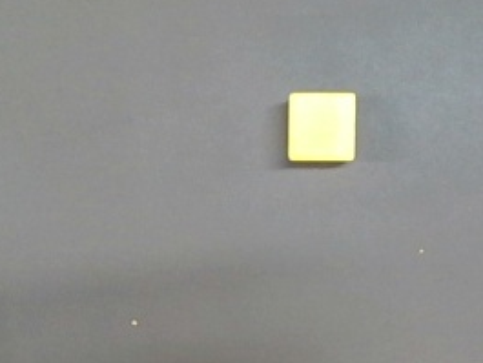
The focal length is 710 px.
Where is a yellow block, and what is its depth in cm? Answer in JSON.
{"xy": [321, 119], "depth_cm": 52.2}
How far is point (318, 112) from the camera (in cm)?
52.1
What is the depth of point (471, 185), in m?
0.571
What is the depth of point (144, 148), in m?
0.575
